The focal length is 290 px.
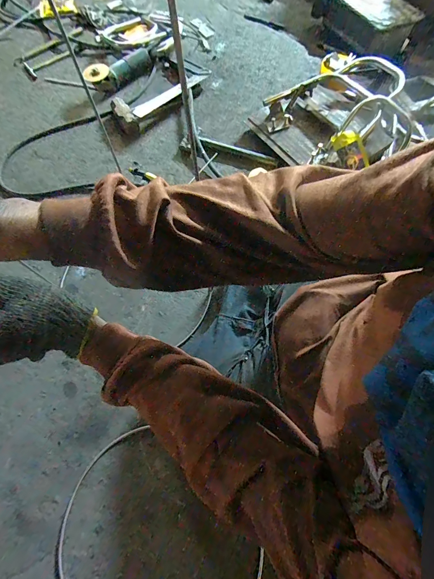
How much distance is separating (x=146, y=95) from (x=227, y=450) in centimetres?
121.8

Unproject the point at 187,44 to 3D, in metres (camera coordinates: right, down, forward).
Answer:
(-0.116, -0.953, 1.148)

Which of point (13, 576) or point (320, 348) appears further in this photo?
point (13, 576)

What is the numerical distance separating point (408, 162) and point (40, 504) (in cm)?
88.8

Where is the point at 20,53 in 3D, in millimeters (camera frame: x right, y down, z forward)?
(-784, -940, 1176)

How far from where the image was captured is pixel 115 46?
1139 millimetres

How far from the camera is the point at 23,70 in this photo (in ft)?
3.779

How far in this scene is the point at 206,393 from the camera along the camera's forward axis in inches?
12.73

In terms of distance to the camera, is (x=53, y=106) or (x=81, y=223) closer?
(x=81, y=223)

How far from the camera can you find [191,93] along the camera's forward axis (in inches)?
41.16

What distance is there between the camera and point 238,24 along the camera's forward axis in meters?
1.232

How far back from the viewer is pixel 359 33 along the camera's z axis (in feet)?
4.106

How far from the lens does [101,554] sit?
611 mm

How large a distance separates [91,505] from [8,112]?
1.302 m

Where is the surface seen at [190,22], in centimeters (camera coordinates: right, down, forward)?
(-10.9, -110.4, 122.1)

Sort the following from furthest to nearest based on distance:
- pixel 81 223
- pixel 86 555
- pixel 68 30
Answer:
pixel 68 30 → pixel 86 555 → pixel 81 223

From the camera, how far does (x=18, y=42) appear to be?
47.25 inches

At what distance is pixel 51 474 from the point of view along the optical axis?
66.9 centimetres

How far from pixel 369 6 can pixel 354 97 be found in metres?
0.513

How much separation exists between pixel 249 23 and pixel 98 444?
164.6cm

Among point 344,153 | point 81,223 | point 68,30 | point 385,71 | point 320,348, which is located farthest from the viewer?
point 68,30

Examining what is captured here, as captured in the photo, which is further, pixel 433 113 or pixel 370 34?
pixel 370 34

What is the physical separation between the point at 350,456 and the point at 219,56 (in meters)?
1.360
